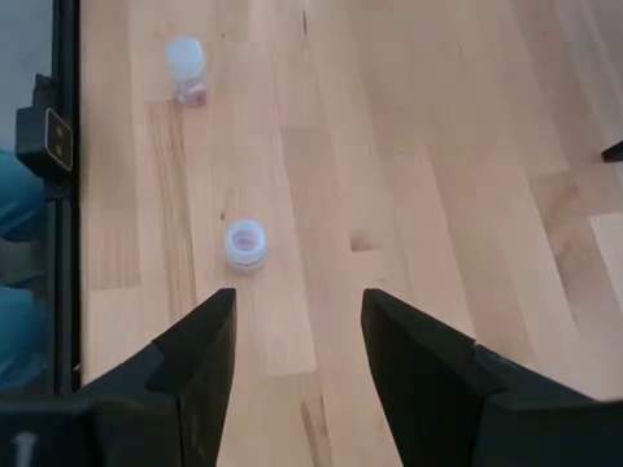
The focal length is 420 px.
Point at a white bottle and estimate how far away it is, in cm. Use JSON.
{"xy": [186, 57], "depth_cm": 35.9}
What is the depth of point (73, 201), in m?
0.38
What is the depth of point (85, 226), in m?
0.37
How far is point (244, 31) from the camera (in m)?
0.44
